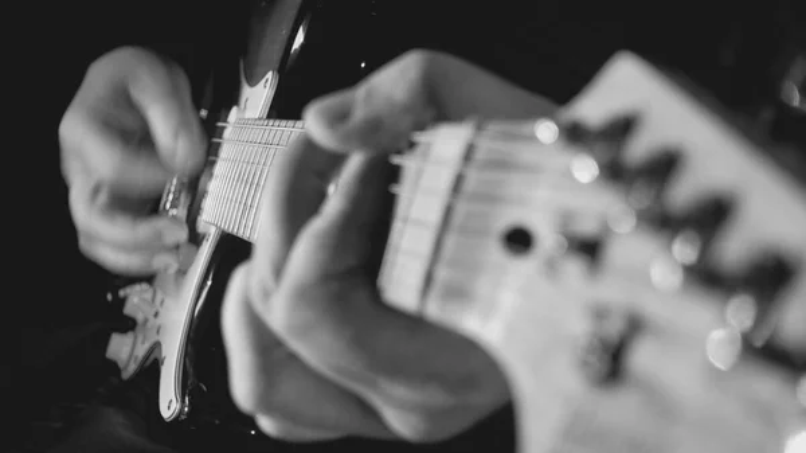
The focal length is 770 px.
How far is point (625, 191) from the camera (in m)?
0.157
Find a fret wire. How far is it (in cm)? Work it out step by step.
Position in the image: (402, 225)
Endpoints: (386, 285), (426, 144)
Size in pixels = sqrt((426 - 386)**2 + (285 - 144)**2) = 147 px
Real size ~ 3.9 cm
Depth = focal length * real size / size in pixels = 770 * 3.9 / 147 = 20.4 cm
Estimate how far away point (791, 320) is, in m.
0.135
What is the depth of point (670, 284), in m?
0.147
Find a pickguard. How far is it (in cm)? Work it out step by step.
Position in the image: (179, 291)
Endpoints: (160, 412), (267, 73)
Size in pixels = sqrt((267 - 160)**2 + (412 - 73)**2) = 355 px
Real size ~ 19.4 cm
Depth = focal length * real size / size in pixels = 770 * 19.4 / 355 = 42.1 cm
